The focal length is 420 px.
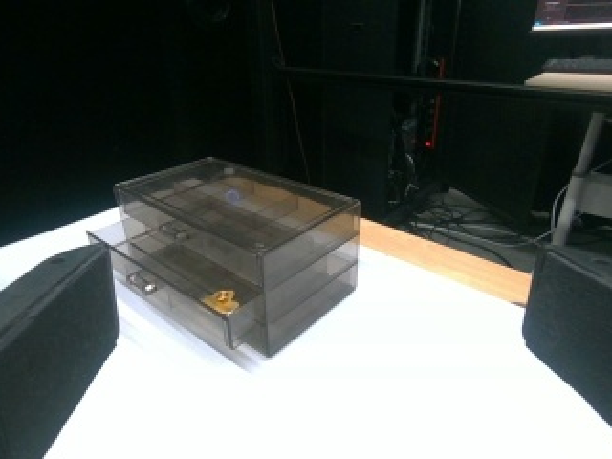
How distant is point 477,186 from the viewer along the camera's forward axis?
2081 millimetres

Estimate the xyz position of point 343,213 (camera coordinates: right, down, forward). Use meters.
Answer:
(0.033, -0.015, 0.379)

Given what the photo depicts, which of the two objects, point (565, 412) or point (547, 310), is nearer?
point (547, 310)

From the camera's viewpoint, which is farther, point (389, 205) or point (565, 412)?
point (389, 205)

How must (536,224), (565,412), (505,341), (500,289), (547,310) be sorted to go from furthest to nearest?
(536,224) > (500,289) > (505,341) > (565,412) > (547,310)

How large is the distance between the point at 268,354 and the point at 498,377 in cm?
18.9

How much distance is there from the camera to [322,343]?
382 mm

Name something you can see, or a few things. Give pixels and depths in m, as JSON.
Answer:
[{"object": "box", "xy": [238, 253], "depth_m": 0.323}]

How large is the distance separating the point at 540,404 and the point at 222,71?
4.136ft

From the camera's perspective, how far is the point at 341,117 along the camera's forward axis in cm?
187.0

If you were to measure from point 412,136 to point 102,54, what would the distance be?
4.829ft

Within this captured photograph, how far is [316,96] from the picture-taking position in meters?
1.802

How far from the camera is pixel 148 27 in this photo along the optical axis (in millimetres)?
1089

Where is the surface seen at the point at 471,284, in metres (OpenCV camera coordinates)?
(0.184, 0.061, 0.479)

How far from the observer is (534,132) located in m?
1.695

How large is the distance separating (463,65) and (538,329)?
2.292 metres

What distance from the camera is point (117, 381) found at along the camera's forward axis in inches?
12.94

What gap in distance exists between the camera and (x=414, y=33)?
1.844 m
